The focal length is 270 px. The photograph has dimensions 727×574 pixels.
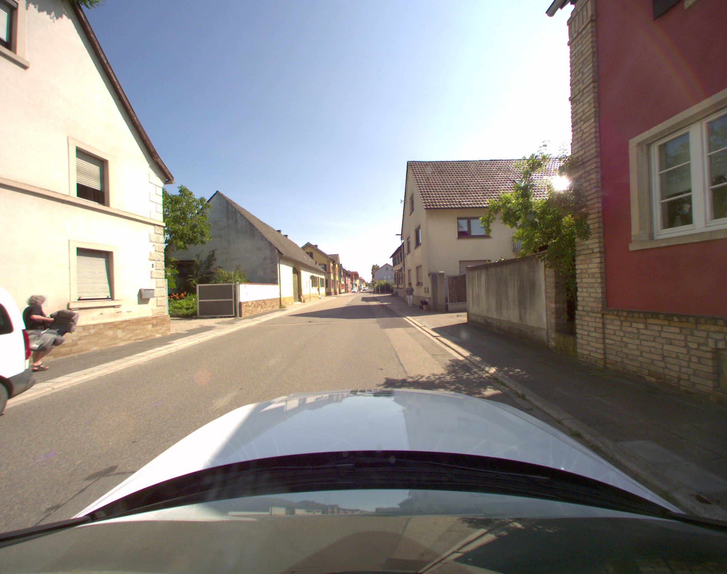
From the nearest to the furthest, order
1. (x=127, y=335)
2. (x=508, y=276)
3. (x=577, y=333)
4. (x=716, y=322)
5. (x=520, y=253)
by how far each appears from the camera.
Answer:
(x=716, y=322)
(x=577, y=333)
(x=520, y=253)
(x=508, y=276)
(x=127, y=335)

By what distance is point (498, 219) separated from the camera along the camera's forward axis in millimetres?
5551

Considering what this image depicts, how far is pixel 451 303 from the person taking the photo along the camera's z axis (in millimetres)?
13953

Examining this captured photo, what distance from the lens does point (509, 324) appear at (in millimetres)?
7277

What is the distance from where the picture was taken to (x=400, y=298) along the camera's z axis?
105 feet

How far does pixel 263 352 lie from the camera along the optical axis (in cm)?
672

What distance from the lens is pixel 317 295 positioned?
4041cm

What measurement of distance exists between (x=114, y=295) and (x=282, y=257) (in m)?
15.3

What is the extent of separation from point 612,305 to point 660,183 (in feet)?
6.00

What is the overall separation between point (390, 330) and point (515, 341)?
3.97 metres

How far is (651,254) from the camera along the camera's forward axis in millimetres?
3675

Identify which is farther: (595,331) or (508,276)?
(508,276)

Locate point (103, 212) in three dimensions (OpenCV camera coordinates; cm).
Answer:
(-763, -207, 784)

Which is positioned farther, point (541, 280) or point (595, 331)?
point (541, 280)

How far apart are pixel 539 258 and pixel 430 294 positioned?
10.1m

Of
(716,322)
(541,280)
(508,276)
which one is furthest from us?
(508,276)

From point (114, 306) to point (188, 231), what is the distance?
11.8m

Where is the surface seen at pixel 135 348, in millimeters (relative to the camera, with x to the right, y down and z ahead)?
(-6491, 1737, 7558)

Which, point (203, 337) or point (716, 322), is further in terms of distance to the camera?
point (203, 337)

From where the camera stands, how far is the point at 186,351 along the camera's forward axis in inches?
285

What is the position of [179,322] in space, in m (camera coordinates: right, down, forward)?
(-9.39, 1.81, 13.50)

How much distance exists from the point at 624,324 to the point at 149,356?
966 cm

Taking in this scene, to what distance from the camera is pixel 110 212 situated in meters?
7.95
